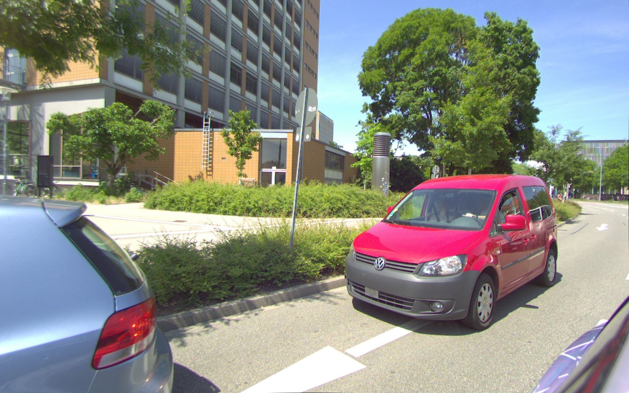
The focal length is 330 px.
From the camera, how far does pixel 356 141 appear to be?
2207cm

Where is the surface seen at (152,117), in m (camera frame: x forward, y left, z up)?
(21.68, 10.51, 4.83)

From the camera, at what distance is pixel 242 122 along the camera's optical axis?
55.2 feet

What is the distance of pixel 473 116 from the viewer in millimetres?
9855

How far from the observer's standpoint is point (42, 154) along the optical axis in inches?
944

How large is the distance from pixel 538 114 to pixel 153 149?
31223 millimetres

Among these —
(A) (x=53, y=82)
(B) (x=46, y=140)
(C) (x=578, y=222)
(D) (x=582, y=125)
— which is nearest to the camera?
(A) (x=53, y=82)

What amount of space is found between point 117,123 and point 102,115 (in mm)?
1765

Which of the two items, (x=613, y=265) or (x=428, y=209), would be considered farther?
(x=613, y=265)

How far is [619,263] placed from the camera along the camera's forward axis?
7325 millimetres

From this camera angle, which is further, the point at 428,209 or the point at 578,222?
the point at 578,222

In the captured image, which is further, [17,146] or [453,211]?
[17,146]

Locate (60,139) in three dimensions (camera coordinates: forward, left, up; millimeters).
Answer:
(22994, 17676, 3618)

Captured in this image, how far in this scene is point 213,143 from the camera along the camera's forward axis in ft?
77.9

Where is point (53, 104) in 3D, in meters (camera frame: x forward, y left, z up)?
(23.51, 18.56, 6.13)

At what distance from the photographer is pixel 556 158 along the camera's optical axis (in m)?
18.3

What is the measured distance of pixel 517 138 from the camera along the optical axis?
102 feet

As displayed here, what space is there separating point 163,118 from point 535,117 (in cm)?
2946

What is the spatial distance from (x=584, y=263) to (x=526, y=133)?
88.5 ft

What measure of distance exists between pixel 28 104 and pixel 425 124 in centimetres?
3378

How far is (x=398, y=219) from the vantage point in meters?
4.62

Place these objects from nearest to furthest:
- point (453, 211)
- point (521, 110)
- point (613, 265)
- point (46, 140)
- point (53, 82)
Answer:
point (53, 82), point (453, 211), point (613, 265), point (46, 140), point (521, 110)

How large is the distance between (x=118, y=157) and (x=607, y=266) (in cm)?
2403
